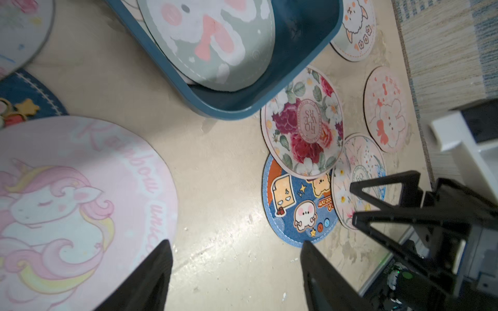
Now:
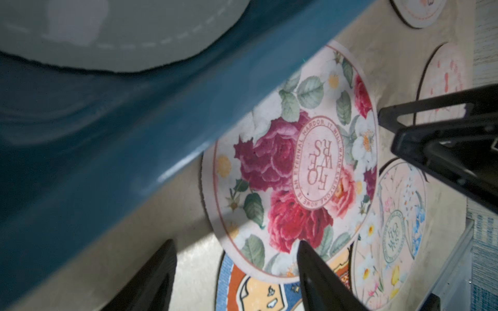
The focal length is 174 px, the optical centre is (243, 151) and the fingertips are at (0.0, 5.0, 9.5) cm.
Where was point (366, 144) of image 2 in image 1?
[333, 110]
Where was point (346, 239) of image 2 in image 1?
[333, 160]
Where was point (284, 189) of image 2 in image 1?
[295, 133]
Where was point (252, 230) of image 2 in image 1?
[285, 151]
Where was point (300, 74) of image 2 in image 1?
[293, 82]
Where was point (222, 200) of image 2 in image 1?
[271, 138]
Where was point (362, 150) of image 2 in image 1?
[331, 113]
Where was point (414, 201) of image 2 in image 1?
[373, 162]
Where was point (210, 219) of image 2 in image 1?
[267, 145]
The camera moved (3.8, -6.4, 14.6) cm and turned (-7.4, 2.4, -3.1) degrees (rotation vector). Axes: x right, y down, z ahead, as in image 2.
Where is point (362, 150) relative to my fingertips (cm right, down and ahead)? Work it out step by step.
In image 1: (331, 113)
Lens distortion: small, but non-square pixels can throw off triangulation
Estimated depth ≈ 16.5 cm
Right of the camera = (x - centre x) · depth / focal length = (362 - 243) · 16.5 / 174 = 11.3 cm
Down from the camera = (y - centre y) · depth / focal length = (150 - 151) · 16.5 / 174 = -0.1 cm
Offset = (right, down, depth) - fingertips = (11.3, -0.1, 16.5) - (0.0, 5.0, 9.5) = (11.3, -5.1, 7.0) cm
Between the fingers? no
